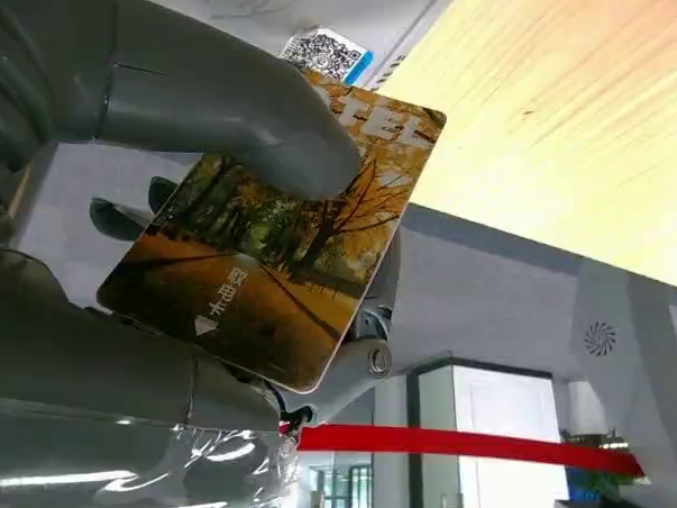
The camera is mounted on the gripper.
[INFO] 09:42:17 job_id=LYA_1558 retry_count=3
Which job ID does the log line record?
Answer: The job ID is LYA_1558
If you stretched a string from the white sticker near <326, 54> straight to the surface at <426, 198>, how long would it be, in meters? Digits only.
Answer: 0.123
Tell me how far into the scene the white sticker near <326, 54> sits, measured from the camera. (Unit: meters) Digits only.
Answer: 0.148
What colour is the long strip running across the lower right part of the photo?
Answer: The long strip is red.
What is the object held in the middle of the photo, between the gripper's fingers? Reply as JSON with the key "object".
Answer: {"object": "card"}
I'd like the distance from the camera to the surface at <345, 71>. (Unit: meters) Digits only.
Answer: 0.153
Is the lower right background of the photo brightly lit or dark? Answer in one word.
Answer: Bright
